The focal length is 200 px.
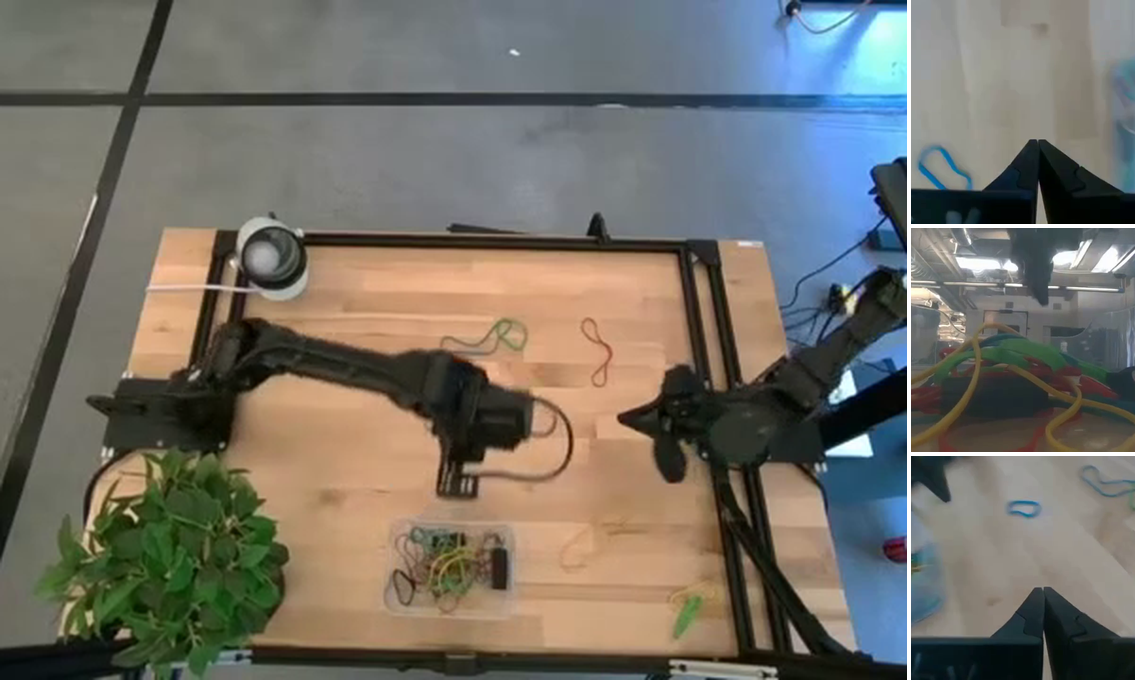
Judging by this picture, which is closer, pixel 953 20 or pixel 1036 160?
pixel 1036 160

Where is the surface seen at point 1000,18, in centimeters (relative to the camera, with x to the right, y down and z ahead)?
(-2.3, -9.6, 20.9)

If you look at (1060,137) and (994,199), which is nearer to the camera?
(994,199)

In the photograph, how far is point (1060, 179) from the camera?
0.066m

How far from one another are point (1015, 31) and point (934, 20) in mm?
85

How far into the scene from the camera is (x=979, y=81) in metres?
0.212

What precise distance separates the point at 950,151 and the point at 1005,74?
103mm

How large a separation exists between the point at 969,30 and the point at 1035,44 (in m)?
0.070

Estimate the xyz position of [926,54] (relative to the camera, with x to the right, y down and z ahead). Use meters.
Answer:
(-0.100, -0.060, 0.204)

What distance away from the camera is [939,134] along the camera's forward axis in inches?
8.39

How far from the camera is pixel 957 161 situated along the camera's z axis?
21.8 centimetres

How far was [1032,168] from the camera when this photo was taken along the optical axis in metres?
0.072

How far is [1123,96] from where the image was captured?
228mm

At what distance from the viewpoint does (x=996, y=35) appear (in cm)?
21.0

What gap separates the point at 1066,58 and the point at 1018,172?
0.576ft

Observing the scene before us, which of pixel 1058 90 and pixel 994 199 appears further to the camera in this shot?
pixel 1058 90

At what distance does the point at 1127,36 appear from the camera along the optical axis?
0.223m

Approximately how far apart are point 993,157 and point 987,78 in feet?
0.283

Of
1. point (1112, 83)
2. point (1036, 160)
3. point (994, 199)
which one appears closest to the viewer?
point (994, 199)

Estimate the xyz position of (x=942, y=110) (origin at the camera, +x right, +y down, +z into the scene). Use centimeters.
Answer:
(-8.6, -0.2, 21.1)

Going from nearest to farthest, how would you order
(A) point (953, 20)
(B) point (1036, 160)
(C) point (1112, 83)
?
1. (B) point (1036, 160)
2. (A) point (953, 20)
3. (C) point (1112, 83)

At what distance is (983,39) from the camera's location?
209 mm

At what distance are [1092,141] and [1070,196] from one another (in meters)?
0.185
